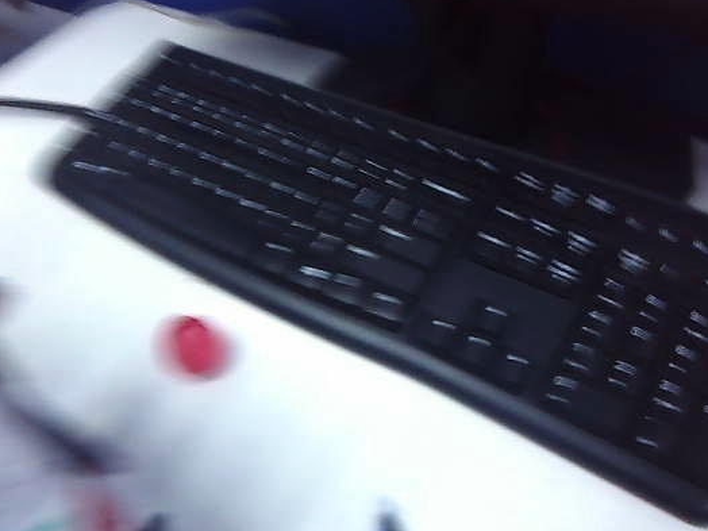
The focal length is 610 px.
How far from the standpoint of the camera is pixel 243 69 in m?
0.434

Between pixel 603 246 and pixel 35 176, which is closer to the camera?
pixel 603 246

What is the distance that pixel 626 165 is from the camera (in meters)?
0.376

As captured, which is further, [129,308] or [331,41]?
[331,41]

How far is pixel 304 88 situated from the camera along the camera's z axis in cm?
41.3

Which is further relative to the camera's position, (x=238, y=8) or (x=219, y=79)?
(x=238, y=8)

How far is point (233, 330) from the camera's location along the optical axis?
0.339 metres

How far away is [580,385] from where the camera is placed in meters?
0.279

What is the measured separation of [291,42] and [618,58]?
0.259 m

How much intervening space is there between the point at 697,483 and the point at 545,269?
0.370 ft

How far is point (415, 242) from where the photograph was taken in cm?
33.2

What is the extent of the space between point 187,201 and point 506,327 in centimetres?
20.4

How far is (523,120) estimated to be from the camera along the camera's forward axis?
382 millimetres

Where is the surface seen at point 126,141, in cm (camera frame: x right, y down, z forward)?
(-15.4, -8.4, 41.3)

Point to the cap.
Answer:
(197, 346)

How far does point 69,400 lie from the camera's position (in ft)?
1.046

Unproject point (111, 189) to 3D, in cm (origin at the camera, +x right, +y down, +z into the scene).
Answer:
(-15.6, -4.9, 39.2)

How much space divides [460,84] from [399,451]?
211 millimetres
